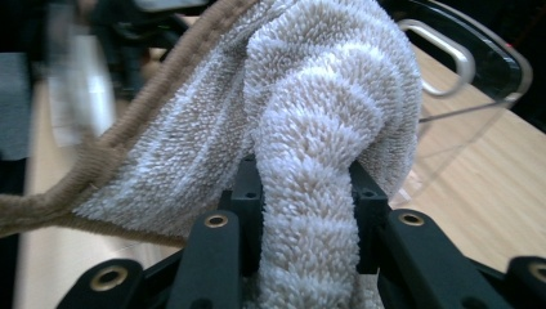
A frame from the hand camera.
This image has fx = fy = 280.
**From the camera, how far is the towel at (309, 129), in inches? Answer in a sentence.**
The towel at (309, 129) lies at roughly 3 in from the camera.

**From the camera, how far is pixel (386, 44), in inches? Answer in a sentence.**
Pixel (386, 44) lies at roughly 3 in from the camera.

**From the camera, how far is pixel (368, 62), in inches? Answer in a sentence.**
Pixel (368, 62) lies at roughly 3 in from the camera.

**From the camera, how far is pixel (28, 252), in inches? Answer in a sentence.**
Pixel (28, 252) lies at roughly 7 in from the camera.

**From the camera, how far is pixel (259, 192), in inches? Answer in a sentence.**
Pixel (259, 192) lies at roughly 3 in from the camera.

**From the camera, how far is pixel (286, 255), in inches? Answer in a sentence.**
Pixel (286, 255) lies at roughly 3 in from the camera.

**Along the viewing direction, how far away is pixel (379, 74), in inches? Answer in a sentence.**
The camera is separated from pixel (379, 74) by 3 in.

